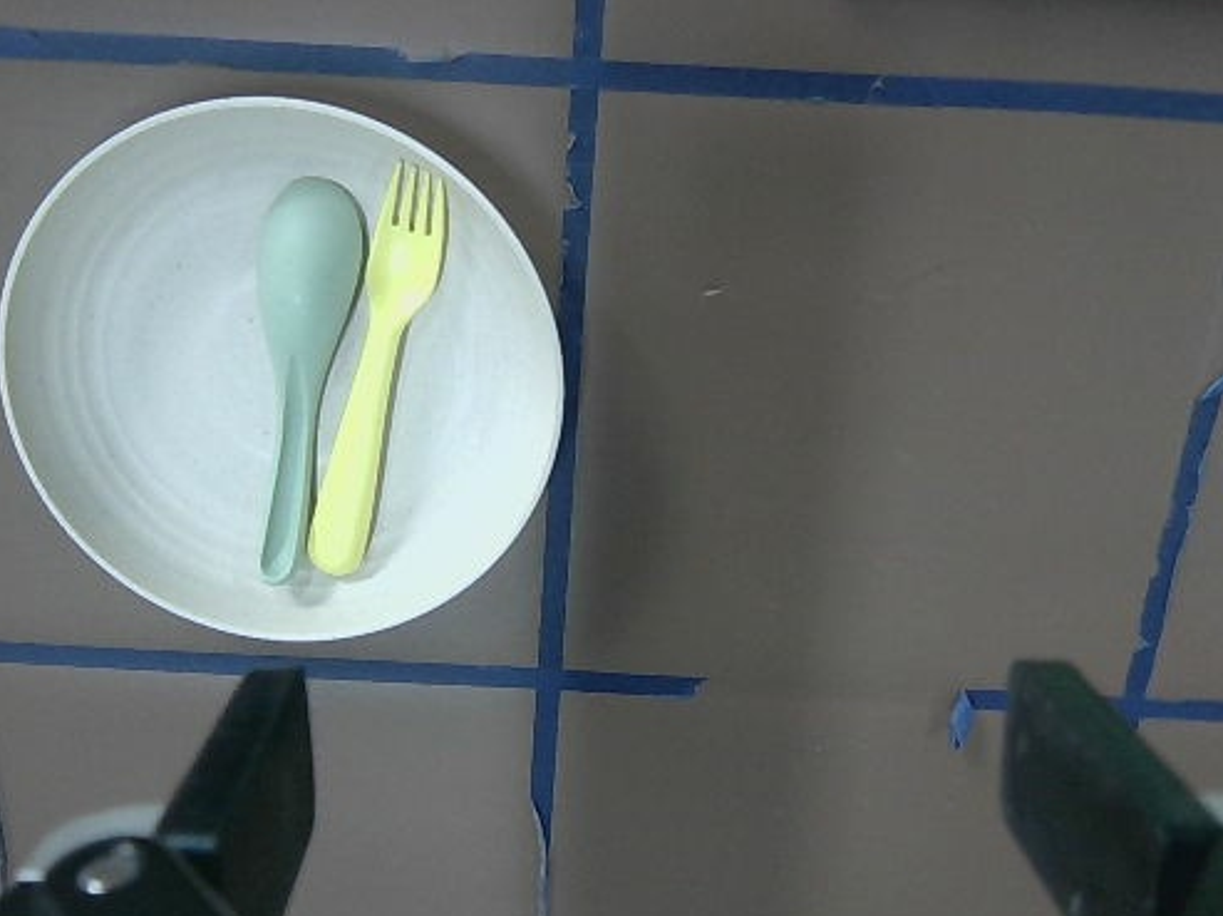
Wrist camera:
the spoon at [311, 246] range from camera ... 15.7 in.
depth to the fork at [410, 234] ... 15.9 in.
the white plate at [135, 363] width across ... 7.7 in.
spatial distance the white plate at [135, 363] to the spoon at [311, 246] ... 3.3 in.
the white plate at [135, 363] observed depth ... 16.7 in.
